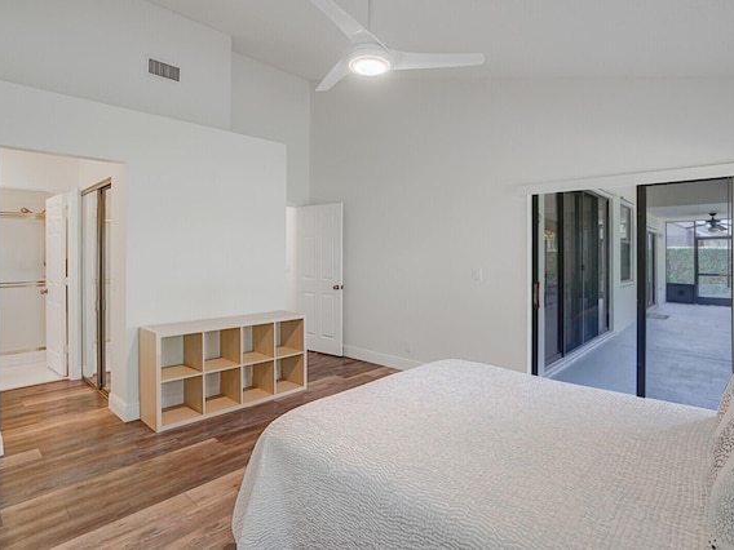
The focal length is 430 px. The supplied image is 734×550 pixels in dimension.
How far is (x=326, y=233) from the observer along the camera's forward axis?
561 centimetres

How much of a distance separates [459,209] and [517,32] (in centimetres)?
175

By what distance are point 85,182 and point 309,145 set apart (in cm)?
274

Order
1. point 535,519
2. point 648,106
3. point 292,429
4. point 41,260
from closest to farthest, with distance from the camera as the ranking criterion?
point 535,519 → point 292,429 → point 648,106 → point 41,260

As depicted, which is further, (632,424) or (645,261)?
(645,261)

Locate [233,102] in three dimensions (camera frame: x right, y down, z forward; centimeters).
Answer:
(-156, -201, 505)

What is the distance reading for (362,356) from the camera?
17.7 feet

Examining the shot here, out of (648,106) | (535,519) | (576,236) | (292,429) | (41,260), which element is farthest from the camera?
(41,260)

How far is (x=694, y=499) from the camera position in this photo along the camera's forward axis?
1157mm

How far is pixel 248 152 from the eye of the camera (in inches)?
163

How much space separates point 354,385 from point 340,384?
6.0 inches

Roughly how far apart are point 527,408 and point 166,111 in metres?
3.99

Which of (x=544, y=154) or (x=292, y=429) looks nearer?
(x=292, y=429)

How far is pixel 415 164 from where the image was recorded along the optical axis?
478 centimetres

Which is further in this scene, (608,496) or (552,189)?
(552,189)

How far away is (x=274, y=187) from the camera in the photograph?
437cm

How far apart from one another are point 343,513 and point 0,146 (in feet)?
10.4

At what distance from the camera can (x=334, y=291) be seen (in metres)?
5.59

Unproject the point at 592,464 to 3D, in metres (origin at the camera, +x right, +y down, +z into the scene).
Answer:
(0.71, 0.60, 1.37)

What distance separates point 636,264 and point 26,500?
4.35 meters

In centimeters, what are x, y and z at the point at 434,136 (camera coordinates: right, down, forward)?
(72, -148, 460)

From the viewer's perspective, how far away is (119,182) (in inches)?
137

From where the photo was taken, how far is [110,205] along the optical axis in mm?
3828
